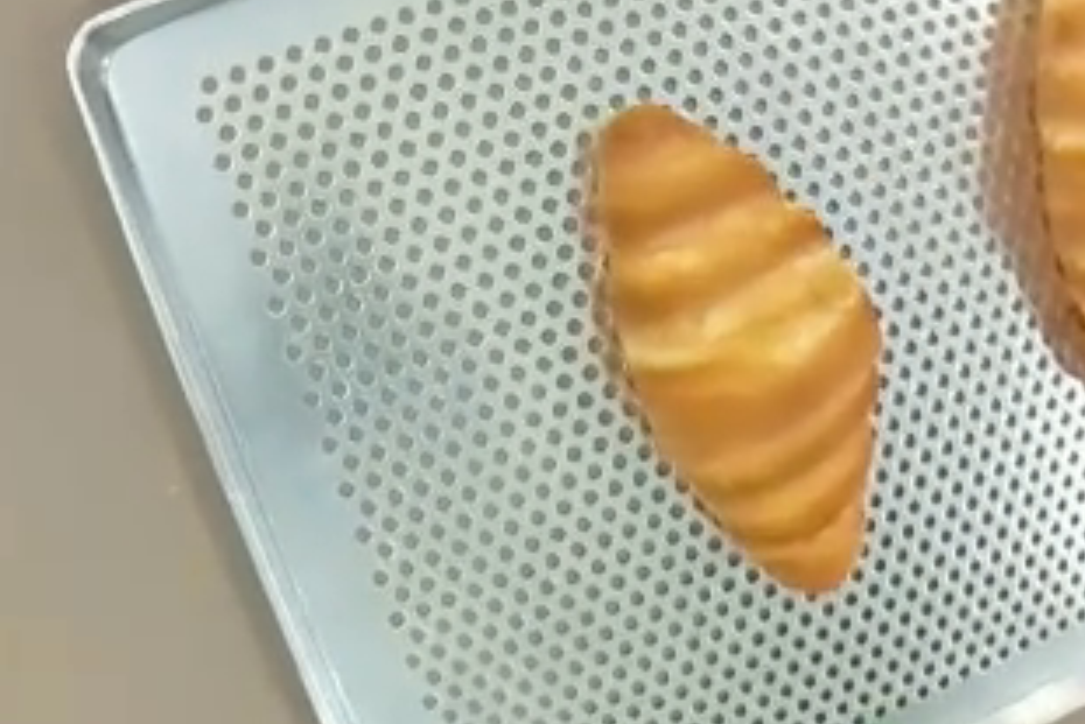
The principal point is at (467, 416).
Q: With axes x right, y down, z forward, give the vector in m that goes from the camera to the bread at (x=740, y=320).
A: 0.069, -0.025, 0.318
